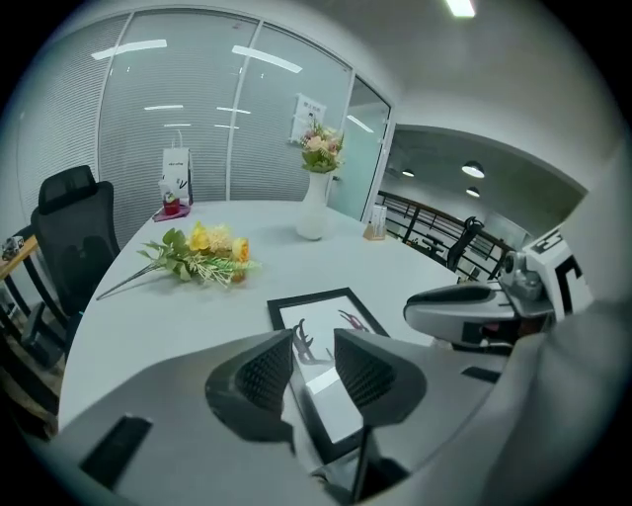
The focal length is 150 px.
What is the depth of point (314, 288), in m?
0.281
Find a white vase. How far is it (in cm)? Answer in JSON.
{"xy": [310, 225], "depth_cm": 44.8}
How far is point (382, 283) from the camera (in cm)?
33.3
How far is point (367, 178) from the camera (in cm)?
216.9
